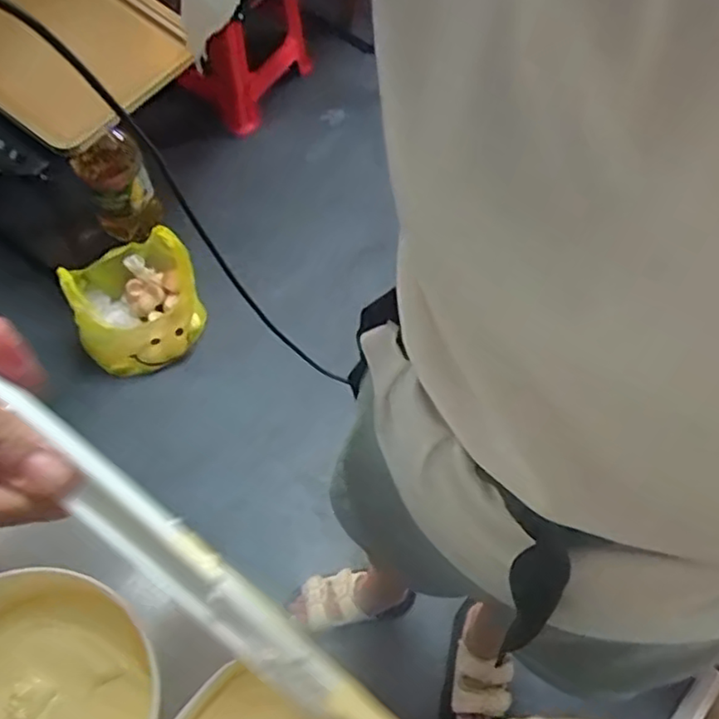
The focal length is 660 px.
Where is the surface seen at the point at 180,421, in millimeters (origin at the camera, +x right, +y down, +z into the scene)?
(-351, 127, 1280)

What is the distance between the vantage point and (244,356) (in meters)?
1.378

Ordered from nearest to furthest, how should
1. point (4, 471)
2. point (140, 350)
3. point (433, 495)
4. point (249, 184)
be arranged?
point (4, 471) → point (433, 495) → point (140, 350) → point (249, 184)

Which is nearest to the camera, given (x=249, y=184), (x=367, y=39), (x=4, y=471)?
(x=4, y=471)

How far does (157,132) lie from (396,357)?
35.74 inches

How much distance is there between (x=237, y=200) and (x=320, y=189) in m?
0.211

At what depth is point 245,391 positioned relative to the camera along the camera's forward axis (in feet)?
4.388

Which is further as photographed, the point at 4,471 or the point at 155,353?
the point at 155,353

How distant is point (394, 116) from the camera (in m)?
0.221

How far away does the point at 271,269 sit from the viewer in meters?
1.426

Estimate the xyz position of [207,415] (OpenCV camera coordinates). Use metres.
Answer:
(-0.303, 0.117, 1.301)

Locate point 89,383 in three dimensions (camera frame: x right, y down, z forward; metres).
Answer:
(-0.492, 0.051, 1.198)

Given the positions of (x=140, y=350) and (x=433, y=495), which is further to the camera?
(x=140, y=350)

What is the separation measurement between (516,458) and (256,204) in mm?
1222

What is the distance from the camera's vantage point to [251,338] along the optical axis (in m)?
1.403

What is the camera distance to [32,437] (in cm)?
21.0

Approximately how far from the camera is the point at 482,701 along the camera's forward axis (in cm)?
107.0

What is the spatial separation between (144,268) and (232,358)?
0.235 metres

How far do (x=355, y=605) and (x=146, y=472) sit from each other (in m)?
0.455

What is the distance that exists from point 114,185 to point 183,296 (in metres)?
0.215

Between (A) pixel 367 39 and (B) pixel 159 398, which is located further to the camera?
(A) pixel 367 39

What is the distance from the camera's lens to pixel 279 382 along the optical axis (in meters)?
1.352

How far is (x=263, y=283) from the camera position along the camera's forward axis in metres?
1.409
